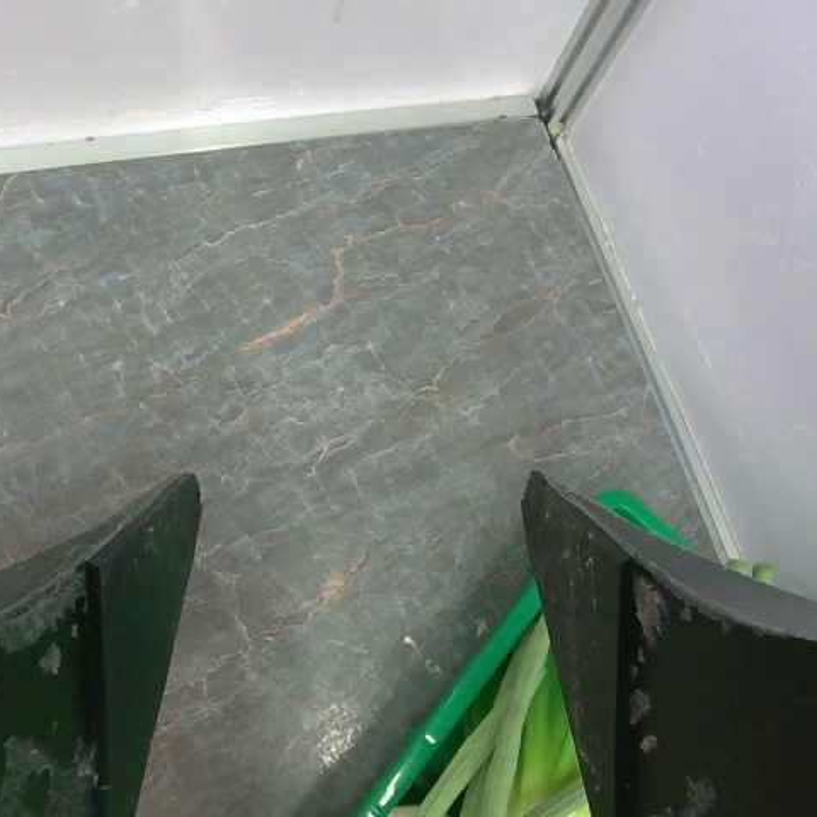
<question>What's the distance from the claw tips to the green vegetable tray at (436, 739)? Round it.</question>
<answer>Roughly 24 centimeters</answer>
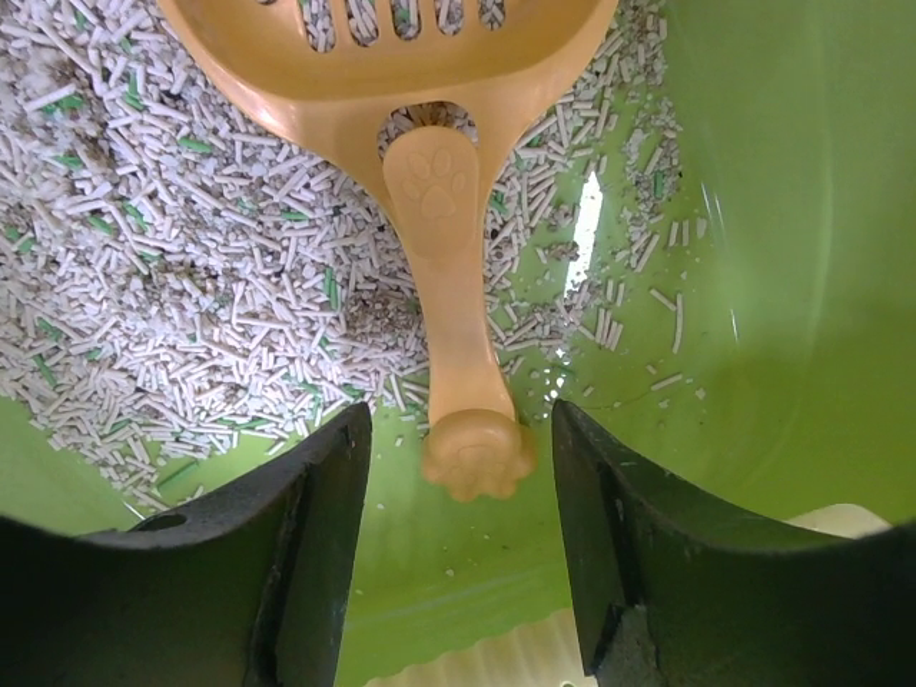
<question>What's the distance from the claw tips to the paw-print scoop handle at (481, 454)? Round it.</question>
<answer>Roughly 4 centimeters</answer>
